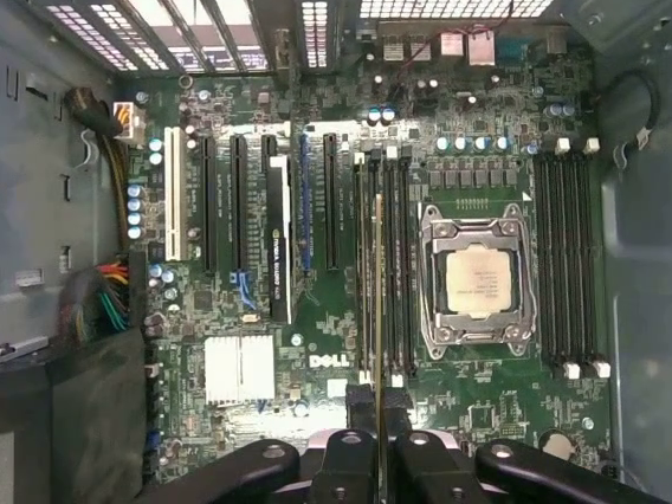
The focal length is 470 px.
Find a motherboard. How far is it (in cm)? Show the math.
Position in the image: (417, 220)
Edge pixels: (150, 275), (600, 254)
Size in the image = sqrt((600 - 150)^2 + (275 - 254)^2) = 450 px
True size: about 30.2 cm
Distance = focal length * true size / size in the image = 470 * 30.2 / 450 = 31.5 cm
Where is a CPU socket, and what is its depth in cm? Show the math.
Position in the image: (475, 272)
Edge pixels: (472, 219), (479, 344)
Size in the image = sqrt((479 - 472)^2 + (344 - 219)^2) = 125 px
True size: about 8.3 cm
Distance = focal length * true size / size in the image = 470 * 8.3 / 125 = 31.2 cm
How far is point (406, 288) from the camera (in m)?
0.31
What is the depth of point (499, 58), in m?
0.32
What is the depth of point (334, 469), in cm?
10.0
